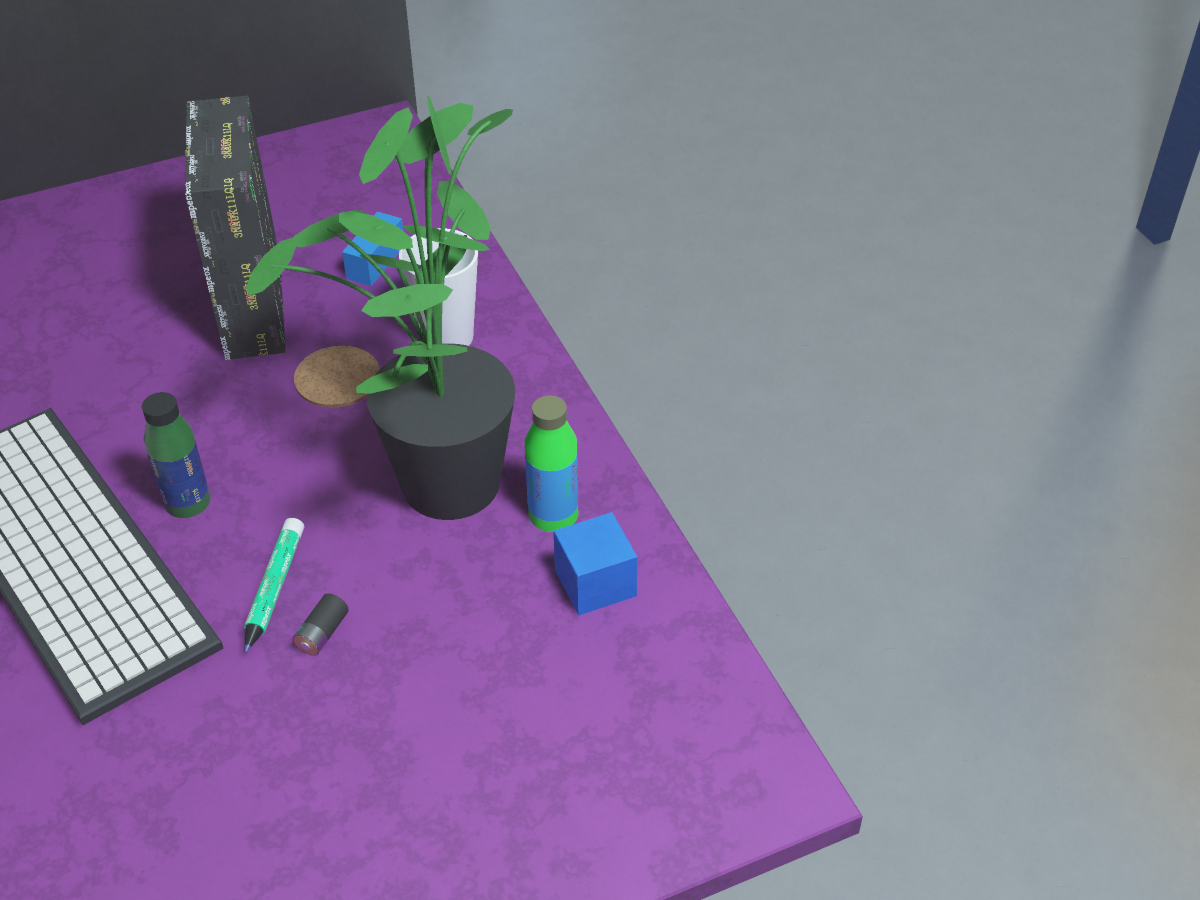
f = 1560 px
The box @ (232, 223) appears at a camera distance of 148 cm.
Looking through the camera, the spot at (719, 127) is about 297 cm away.
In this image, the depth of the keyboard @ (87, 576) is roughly 138 cm.
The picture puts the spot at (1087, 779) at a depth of 198 cm.
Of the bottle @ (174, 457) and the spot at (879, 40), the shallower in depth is the bottle @ (174, 457).
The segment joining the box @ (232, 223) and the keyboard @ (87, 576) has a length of 36 cm.
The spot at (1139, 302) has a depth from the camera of 261 cm.
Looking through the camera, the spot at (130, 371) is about 159 cm away.
